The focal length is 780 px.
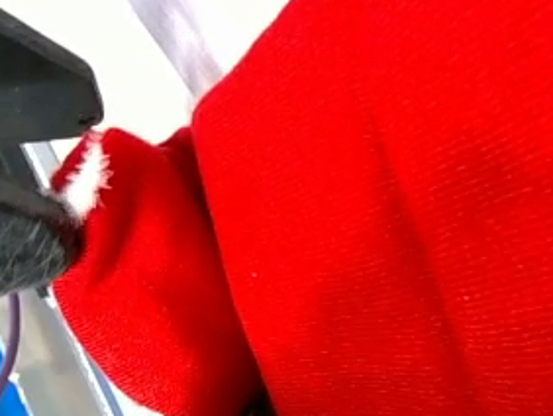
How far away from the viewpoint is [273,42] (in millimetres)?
110

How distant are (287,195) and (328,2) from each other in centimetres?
2.8

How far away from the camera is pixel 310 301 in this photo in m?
0.115

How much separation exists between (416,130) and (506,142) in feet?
0.042

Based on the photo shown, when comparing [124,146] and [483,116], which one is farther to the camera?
[124,146]

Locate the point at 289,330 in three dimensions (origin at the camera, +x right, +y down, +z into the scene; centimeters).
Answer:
(0.2, 1.9, 12.1)

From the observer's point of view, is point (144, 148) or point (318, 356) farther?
point (144, 148)

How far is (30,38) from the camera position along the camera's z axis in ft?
0.504

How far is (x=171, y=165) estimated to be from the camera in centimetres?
13.8

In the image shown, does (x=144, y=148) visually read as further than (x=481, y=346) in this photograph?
Yes

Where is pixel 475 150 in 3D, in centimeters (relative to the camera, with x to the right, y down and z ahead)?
(2.1, -0.6, 8.3)

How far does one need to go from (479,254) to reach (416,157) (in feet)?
0.043

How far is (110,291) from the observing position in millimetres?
133

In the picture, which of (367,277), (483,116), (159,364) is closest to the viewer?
(483,116)

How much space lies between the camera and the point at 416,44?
0.283 feet

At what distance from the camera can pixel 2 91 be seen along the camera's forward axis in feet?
0.509

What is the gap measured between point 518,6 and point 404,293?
39mm

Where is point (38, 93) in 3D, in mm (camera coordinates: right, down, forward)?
(-47, -23, 157)

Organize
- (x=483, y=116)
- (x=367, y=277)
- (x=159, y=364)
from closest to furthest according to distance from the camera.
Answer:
(x=483, y=116)
(x=367, y=277)
(x=159, y=364)

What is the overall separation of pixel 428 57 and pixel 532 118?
1.4 cm

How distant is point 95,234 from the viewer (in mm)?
131

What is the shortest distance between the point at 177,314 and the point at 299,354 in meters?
0.024

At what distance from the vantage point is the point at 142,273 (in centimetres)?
13.2
